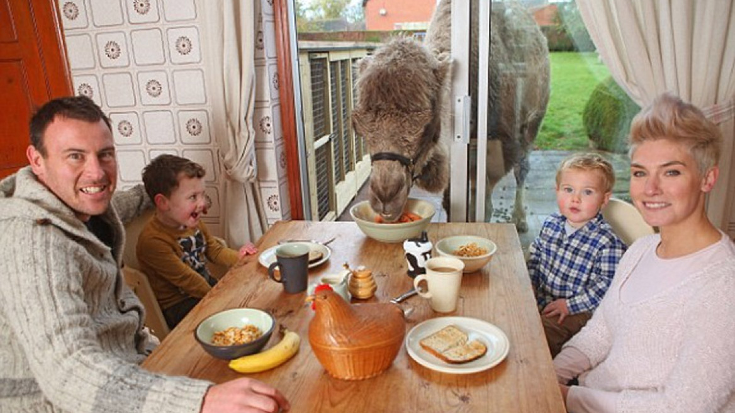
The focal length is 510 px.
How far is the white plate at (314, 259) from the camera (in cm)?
186.7
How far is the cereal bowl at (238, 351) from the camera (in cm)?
128.4
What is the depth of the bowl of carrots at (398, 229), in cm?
196.0
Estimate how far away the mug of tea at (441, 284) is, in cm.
140.0
